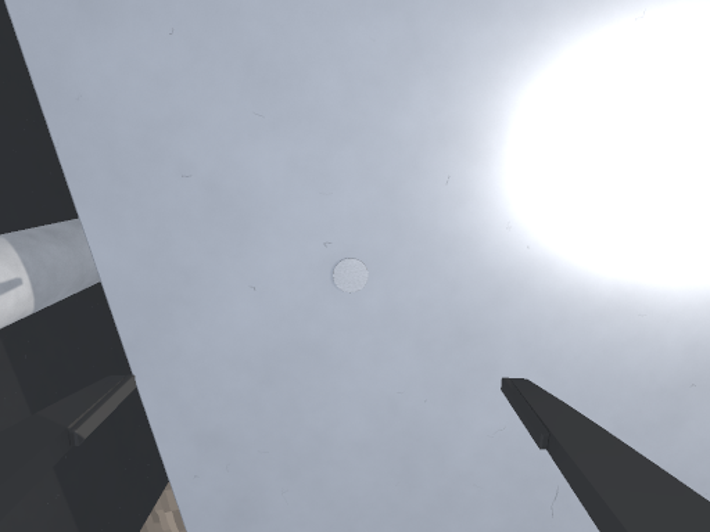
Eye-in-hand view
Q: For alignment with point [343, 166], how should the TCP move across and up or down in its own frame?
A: Right: 0.3cm, up: 6.2cm
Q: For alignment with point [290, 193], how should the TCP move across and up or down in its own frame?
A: Left: 3.4cm, up: 4.4cm
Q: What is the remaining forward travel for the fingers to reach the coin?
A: Roughly 19.7cm
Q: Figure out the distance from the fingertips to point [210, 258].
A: Roughly 22.0cm
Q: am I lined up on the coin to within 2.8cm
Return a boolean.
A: True
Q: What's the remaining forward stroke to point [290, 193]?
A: Roughly 19.9cm
